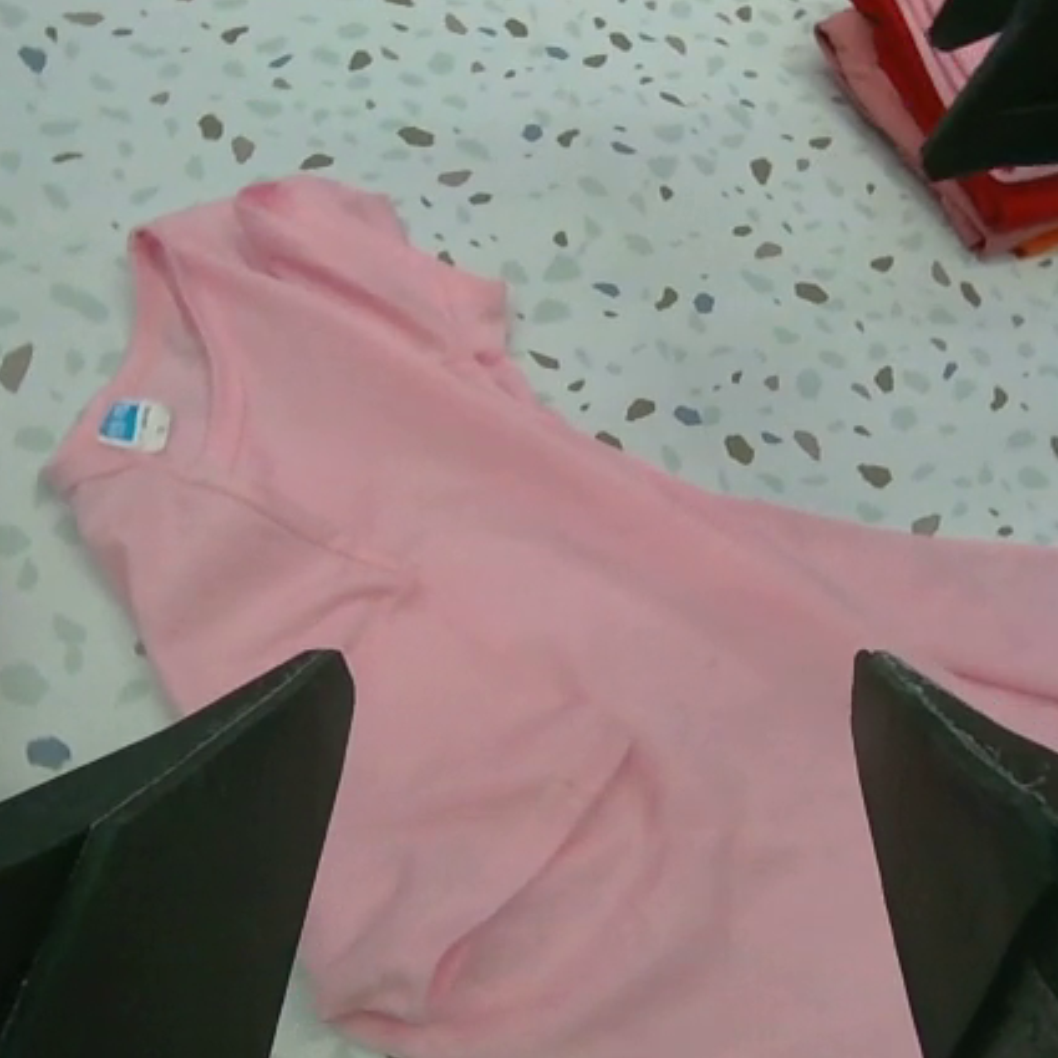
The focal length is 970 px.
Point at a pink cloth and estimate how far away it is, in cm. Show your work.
Position in the image: (598, 884)
Edge pixels: (394, 1052), (676, 481)
Apparent size = √((676 - 394)² + (1052 - 481)²) = 637 px
Real size ≈ 27.0 cm
Distance = focal length × real size / apparent size = 970 × 27.0 / 637 = 41.1 cm
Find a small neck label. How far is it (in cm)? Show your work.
Position in the image: (133, 424)
Edge pixels: (102, 418), (168, 429)
Apparent size = √((168 - 102)² + (429 - 418)²) = 67 px
Real size ≈ 2.9 cm
Distance = focal length × real size / apparent size = 970 × 2.9 / 67 = 42.0 cm
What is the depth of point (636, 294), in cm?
55.0
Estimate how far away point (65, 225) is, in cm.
48.5
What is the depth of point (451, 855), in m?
0.383
